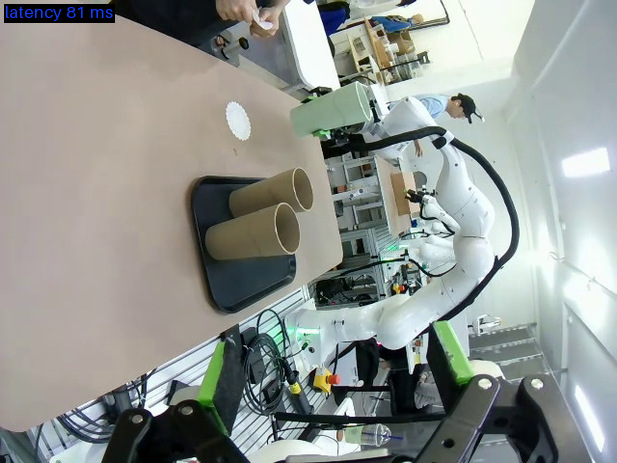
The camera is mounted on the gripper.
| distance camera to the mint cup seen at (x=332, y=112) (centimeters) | 69.6 |
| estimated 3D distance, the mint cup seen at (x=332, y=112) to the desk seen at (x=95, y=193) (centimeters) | 48.4 |
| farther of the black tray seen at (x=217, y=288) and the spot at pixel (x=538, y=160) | spot at pixel (x=538, y=160) |
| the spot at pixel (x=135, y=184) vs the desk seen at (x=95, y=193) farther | spot at pixel (x=135, y=184) |
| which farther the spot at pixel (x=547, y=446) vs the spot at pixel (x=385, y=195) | spot at pixel (x=385, y=195) |
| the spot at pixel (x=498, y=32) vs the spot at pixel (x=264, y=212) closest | spot at pixel (x=264, y=212) |
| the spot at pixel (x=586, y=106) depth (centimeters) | 207.0 |
